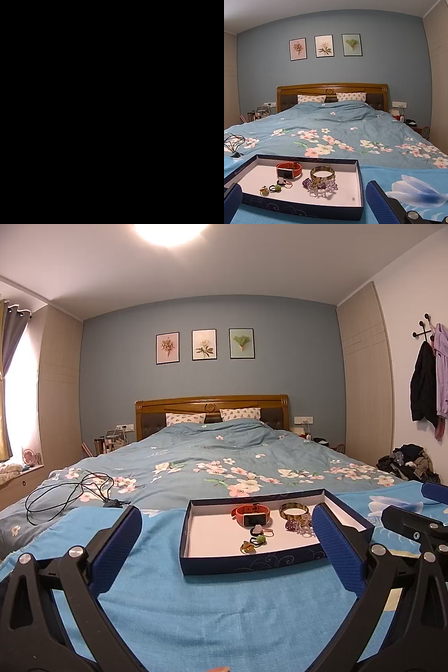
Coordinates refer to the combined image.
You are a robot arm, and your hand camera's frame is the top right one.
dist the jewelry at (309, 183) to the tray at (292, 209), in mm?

approximately 92 millimeters

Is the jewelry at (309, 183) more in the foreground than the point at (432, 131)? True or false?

true

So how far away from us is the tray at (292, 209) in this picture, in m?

approximately 0.210 meters

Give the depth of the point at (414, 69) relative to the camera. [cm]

approximately 227.5 centimeters

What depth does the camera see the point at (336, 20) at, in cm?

approximately 231.2 centimeters

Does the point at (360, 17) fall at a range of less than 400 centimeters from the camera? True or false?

true

